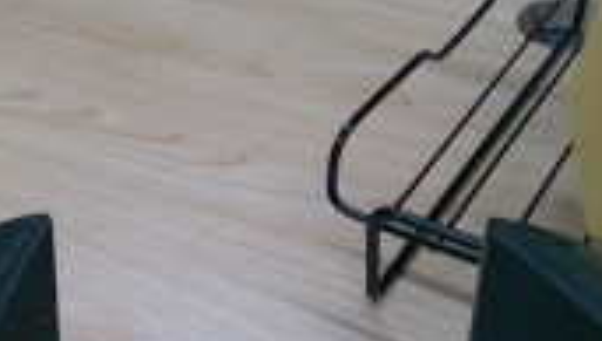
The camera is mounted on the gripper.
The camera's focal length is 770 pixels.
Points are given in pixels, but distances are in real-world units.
Question: what is distance between pixel (234, 72) and pixel (600, 321)
Roughly is fine.
Answer: 30 cm

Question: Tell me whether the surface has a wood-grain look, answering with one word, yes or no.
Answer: Yes

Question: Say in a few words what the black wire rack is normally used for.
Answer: Holding or storing items

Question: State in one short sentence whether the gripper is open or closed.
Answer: The gripper is open.

Question: Please determine how far apart the rack at (374, 247) and pixel (181, 19) are. Roughly is fine.
Answer: 22 cm

